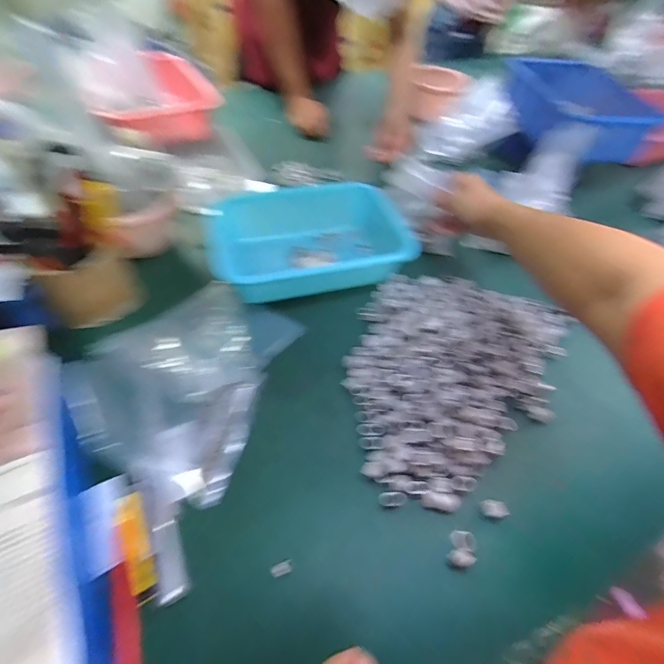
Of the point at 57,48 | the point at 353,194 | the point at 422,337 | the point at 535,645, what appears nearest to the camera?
the point at 535,645

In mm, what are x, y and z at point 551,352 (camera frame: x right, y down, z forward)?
(290, 27, 478)

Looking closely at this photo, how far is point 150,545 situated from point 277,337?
0.825 ft

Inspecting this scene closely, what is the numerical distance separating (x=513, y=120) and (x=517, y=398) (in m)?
0.612

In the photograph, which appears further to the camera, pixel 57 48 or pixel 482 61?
pixel 482 61

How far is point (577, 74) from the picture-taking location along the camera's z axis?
790 millimetres

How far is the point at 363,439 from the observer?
1.279 feet

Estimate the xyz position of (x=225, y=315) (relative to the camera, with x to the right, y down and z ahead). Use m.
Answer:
(-0.142, -0.022, 0.489)

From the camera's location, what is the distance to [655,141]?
0.734 metres

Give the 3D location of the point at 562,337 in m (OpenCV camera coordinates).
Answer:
(0.313, 0.007, 0.492)

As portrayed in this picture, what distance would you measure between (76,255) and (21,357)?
15.9 cm

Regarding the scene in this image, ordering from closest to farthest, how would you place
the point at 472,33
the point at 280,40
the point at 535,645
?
the point at 535,645
the point at 280,40
the point at 472,33

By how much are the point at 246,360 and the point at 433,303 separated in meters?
0.253

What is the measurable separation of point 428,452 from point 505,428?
0.106 metres

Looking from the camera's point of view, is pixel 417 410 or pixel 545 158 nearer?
pixel 417 410

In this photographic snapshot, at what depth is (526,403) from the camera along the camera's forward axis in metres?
0.430

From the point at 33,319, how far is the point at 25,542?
0.274 metres

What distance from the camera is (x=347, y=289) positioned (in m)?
0.530

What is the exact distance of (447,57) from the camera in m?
1.218

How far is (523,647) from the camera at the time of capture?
0.302m

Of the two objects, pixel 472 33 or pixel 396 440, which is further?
pixel 472 33

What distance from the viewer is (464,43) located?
3.765 feet

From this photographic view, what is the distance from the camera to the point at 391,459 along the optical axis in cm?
37.1
